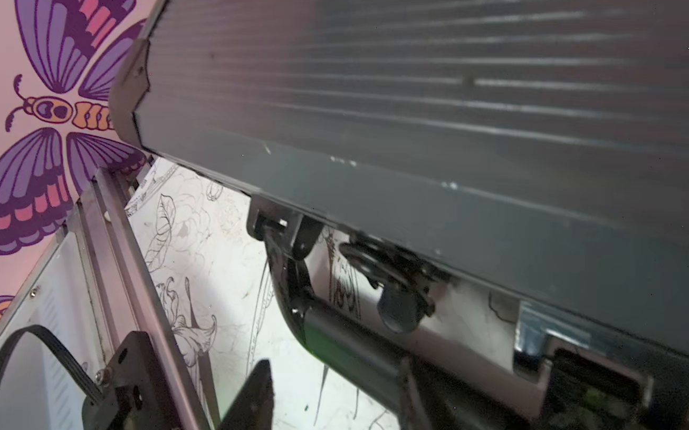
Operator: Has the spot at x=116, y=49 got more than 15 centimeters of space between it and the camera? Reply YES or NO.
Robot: YES
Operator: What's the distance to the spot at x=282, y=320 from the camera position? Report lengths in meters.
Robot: About 0.209 meters from the camera.
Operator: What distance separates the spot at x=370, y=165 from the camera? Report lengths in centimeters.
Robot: That's 8.3 centimeters.
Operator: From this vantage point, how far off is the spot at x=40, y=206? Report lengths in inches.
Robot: It's 15.0 inches away.
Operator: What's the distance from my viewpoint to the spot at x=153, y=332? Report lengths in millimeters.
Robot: Approximately 265 millimeters.
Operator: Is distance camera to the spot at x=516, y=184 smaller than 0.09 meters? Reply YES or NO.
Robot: YES
